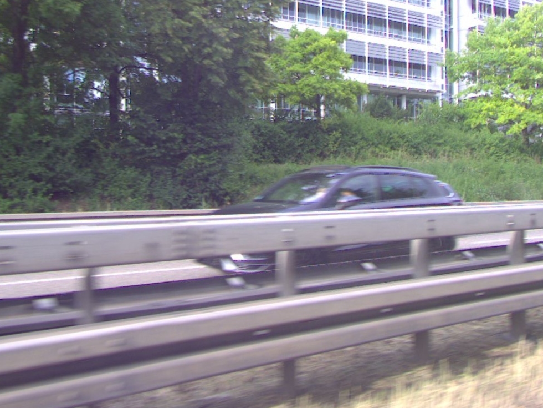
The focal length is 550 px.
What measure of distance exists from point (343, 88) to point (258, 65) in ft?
42.8

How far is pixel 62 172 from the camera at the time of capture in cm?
1569

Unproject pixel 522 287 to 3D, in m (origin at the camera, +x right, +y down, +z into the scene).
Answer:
(1.89, 0.60, 4.59)

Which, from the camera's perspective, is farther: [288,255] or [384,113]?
[384,113]

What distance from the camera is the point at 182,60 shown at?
18154 millimetres

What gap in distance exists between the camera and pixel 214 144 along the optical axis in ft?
62.1

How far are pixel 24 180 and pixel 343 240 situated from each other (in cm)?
1359

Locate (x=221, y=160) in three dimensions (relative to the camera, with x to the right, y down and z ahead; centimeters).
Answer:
(-178, -146, 1917)

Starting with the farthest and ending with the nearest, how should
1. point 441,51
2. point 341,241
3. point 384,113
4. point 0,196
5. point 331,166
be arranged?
1. point 441,51
2. point 384,113
3. point 331,166
4. point 0,196
5. point 341,241

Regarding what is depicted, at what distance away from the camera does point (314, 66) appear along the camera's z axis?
29.7 meters

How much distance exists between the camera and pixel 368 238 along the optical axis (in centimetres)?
381

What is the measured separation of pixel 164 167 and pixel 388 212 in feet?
48.3

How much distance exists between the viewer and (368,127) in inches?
1315

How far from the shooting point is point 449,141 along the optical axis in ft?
121

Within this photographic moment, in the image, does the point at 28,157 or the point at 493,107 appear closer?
the point at 28,157

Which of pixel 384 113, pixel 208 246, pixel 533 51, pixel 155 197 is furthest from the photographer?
pixel 533 51

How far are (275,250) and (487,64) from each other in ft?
140

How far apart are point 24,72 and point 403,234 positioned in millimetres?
13745

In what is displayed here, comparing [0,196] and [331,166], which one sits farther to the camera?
[331,166]

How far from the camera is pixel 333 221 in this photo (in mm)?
3601

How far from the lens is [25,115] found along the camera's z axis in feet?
47.5

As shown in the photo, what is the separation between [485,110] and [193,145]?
30.4m

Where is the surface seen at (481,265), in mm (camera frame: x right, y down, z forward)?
(1675, 466, 4793)
